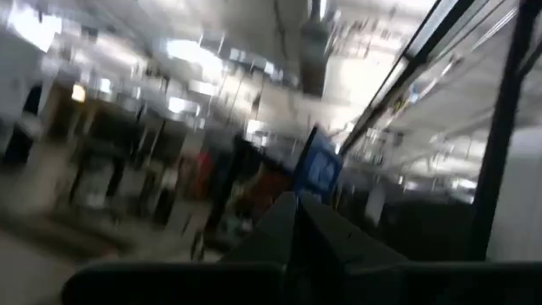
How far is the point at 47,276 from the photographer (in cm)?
206.3

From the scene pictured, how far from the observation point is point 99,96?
4.436 metres

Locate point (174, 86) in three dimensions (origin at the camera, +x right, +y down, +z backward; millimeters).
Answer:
(-1571, -1070, -4561)

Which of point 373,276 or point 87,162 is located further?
point 87,162

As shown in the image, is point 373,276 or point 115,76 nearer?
point 373,276

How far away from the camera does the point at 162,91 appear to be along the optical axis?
4.538m

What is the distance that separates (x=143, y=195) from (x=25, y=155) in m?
1.830

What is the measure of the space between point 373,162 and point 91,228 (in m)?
3.800

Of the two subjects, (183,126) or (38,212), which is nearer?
(38,212)

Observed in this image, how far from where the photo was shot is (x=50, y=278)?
2.049 m

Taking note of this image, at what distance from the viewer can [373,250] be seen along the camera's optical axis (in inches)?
2.45

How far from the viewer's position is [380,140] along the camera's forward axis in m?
4.190

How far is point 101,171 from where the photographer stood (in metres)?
4.420

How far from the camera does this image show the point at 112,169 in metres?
4.441

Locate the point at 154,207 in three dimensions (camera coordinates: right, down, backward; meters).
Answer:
(-1.855, 0.869, -4.447)

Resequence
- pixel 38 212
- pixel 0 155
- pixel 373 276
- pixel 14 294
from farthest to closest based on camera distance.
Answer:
pixel 0 155
pixel 38 212
pixel 14 294
pixel 373 276

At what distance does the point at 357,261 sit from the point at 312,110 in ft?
14.348

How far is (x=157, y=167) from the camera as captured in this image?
448.4 centimetres

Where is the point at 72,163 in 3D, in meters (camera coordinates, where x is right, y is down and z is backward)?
(-3.077, 0.175, -4.324)

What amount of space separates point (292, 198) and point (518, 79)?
0.775m

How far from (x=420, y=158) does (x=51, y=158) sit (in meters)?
5.605

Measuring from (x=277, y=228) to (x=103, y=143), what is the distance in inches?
200.61

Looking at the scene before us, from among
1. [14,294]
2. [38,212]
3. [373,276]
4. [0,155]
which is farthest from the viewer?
[0,155]
